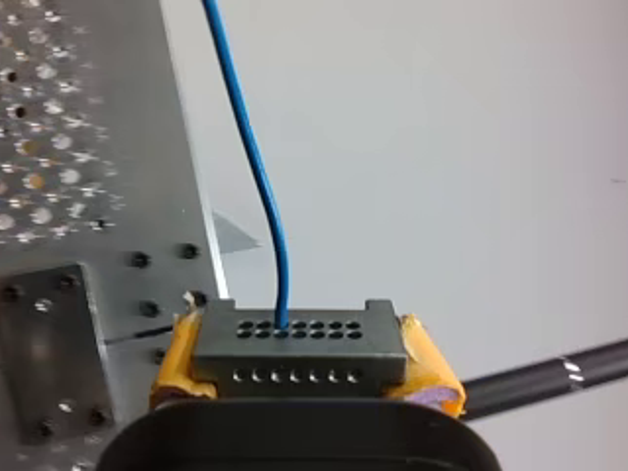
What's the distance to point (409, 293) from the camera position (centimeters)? It's 41.8 cm away.
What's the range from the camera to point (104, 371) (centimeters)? It's roughly 34.3 cm from the lens.
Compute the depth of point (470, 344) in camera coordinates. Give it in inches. It's about 17.1 in away.
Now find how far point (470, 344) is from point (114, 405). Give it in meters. That's roughly 0.250 m.
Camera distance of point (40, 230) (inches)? 13.3 in or so.
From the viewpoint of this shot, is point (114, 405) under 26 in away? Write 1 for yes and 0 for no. 1
